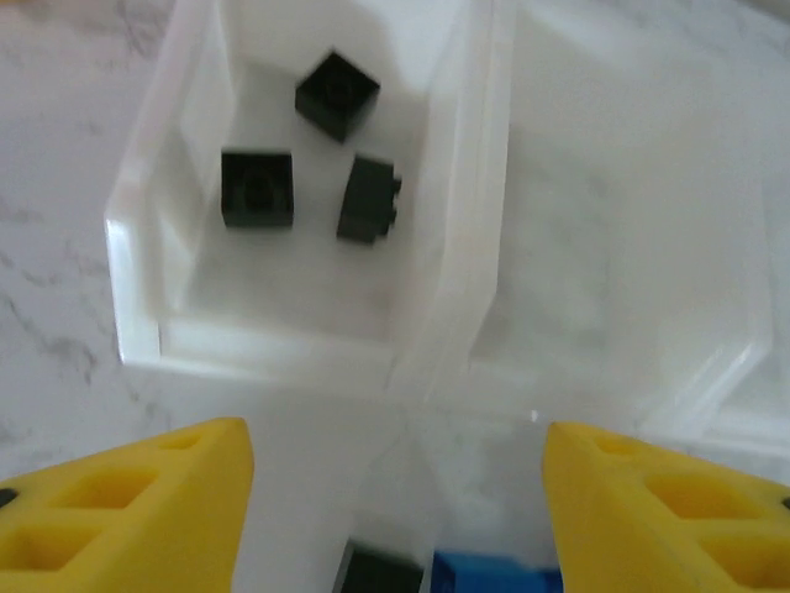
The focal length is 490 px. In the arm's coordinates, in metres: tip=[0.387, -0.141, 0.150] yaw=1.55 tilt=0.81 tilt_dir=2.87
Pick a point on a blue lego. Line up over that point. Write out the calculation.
Blue lego: at (457, 573)
Spot straight below the gripper: (323, 433)
Error right in the picture: about 0.053 m
Error up in the picture: about -0.054 m
Picture right, in the arm's axes = (cos(yaw), sin(yaw)) = (cos(1.55), sin(1.55)) = (0.021, 1.000)
Picture up, in the arm's axes = (-sin(yaw), cos(yaw)) = (-1.000, 0.021)
Move = error right * picture right + error up * picture up = 0.053 * (0.021, 1.000) + (-0.054) * (-1.000, 0.021) = (0.055, 0.052) m
Goal = tip + move = (0.387, -0.141) + (0.055, 0.052) = (0.442, -0.089) m
Distance to move = sqrt(0.055^2 + 0.052^2) = 0.076 m
Already lined up (within 0.02 m)? 0.076 >= 0.02, so no
